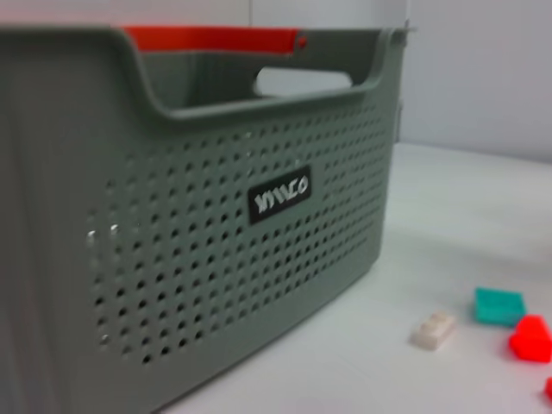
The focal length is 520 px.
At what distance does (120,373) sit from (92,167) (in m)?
0.10

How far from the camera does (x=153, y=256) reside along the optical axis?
24.3cm

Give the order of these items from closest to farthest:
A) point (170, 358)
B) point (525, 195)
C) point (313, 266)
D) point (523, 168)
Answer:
1. point (170, 358)
2. point (313, 266)
3. point (525, 195)
4. point (523, 168)

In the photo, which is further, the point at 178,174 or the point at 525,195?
the point at 525,195

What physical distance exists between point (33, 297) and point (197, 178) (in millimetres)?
88

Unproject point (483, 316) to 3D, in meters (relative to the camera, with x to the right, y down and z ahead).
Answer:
(0.146, 0.073, 0.364)

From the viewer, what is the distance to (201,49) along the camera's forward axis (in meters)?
0.53

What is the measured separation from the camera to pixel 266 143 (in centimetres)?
28.2

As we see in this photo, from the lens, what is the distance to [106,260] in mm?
225

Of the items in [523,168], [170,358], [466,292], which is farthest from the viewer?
[523,168]

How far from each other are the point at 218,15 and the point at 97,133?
40.0 cm

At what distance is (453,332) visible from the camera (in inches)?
14.02

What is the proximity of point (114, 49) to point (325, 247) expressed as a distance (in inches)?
7.84

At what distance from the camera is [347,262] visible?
38.8 centimetres

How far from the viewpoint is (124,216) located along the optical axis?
0.23 metres

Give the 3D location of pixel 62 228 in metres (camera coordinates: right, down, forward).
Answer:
(-0.081, 0.007, 0.207)

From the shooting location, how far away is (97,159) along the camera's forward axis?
0.689ft

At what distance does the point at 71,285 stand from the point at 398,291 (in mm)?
266

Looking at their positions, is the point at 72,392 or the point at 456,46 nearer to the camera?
the point at 72,392

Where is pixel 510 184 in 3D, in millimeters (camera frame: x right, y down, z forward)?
(313, -35, 692)

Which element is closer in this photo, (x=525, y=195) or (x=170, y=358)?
(x=170, y=358)

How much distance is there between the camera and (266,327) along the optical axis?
0.32m

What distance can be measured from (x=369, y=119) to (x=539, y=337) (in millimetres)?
175
